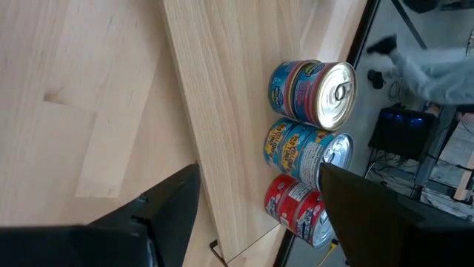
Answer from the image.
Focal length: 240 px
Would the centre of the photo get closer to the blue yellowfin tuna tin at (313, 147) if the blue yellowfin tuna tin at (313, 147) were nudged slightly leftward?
Yes
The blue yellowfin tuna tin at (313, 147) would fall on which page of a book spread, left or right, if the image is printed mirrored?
Left
